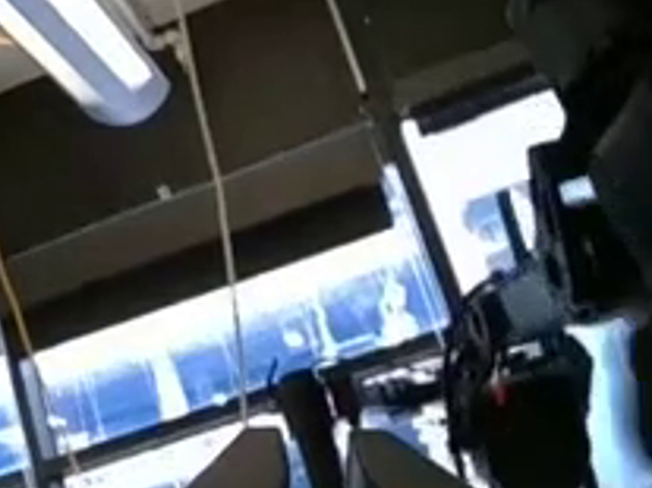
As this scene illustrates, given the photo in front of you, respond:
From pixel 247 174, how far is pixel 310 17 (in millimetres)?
553

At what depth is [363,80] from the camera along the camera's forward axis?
327.4 cm

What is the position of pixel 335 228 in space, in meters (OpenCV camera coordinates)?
(0.019, -0.048, 3.371)

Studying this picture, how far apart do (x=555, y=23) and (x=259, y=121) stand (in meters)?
2.904

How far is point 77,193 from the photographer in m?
3.329

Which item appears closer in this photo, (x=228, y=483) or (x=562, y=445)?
(x=228, y=483)

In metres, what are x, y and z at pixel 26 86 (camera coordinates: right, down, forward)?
(-1.036, -0.543, 3.446)

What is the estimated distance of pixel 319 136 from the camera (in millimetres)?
3273

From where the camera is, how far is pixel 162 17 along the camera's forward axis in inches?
131.82

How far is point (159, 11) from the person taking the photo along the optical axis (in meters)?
3.325

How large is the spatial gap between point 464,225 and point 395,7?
72.8 cm

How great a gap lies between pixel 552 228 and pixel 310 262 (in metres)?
2.908

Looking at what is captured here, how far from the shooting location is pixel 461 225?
3.221 meters

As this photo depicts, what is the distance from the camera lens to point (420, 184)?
10.520 feet

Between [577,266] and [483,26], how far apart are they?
115.87 inches

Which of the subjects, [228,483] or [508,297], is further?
[508,297]

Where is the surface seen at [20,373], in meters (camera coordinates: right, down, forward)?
(-1.040, 0.438, 3.346)

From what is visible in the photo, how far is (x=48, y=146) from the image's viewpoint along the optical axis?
11.092ft

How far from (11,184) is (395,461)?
3451mm

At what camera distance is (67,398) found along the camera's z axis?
131.32 inches
